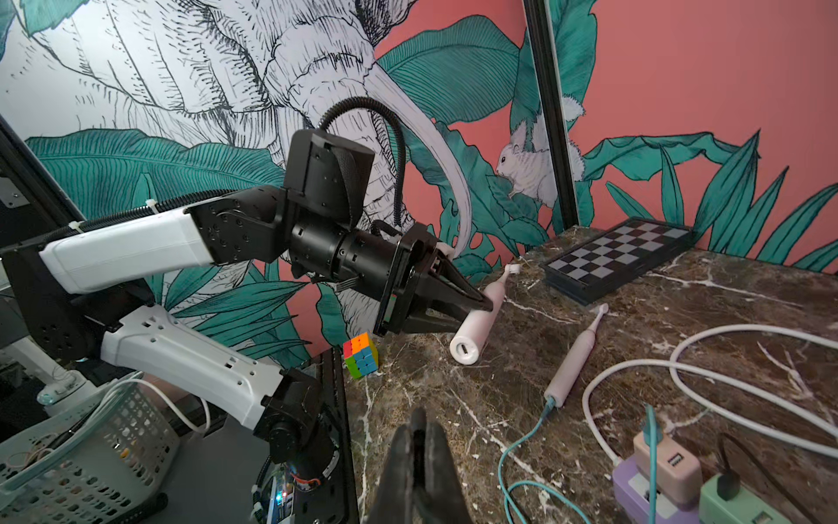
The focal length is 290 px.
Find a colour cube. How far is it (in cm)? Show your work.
Pixel: (359, 350)
Endpoints: (345, 362), (376, 349)
Apparent size = √((376 - 345)² + (362 - 349)²) = 34 px
Physical size ≈ 6.5 cm
Distance from the camera = focal length × physical size / apparent size = 290 × 6.5 / 34 = 55.4 cm
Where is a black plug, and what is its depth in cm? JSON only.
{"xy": [729, 484], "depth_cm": 20.6}
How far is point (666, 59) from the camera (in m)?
0.501
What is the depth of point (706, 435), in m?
0.308
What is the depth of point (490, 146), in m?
0.726
